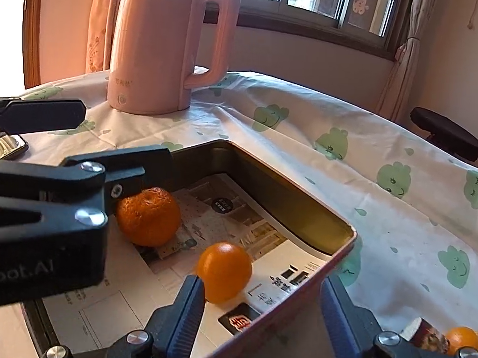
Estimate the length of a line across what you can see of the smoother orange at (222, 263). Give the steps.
Real size ≈ 3.5 cm
Edge pixels: (214, 244), (236, 296)
Apparent size = √((236 - 214)² + (296 - 244)²) = 56 px
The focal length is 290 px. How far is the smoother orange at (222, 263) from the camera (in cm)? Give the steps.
Depth = focal length × real size / apparent size = 290 × 3.5 / 56 = 18.1 cm
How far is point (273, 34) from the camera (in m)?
1.214
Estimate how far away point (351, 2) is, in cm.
140.3
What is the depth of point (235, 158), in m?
0.256
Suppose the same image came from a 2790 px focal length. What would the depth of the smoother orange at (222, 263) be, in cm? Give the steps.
Depth = focal length × real size / apparent size = 2790 × 3.5 / 56 = 174.4 cm
